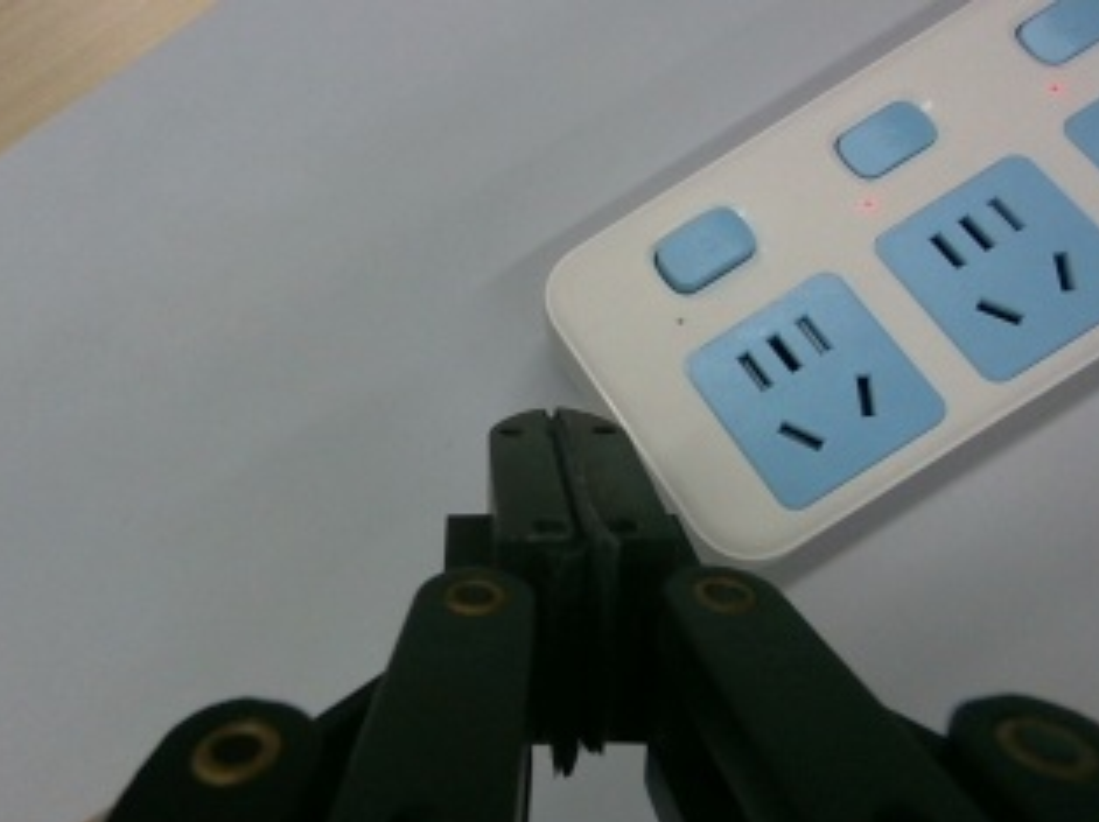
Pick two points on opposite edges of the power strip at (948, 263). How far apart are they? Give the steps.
Physical size ≈ 7.1 cm
Endpoints: (837, 85), (1031, 396)
Apparent size = √((1031 − 837)² + (396 − 85)²) = 367 px
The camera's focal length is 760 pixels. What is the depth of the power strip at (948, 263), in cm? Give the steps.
Distance = focal length × physical size / apparent size = 760 × 7.1 / 367 = 14.7 cm
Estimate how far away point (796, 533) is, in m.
0.133
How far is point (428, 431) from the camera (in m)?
0.179
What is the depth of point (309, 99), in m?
0.210
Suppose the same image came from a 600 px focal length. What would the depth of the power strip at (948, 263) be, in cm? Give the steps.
Distance = focal length × physical size / apparent size = 600 × 7.1 / 367 = 11.6 cm
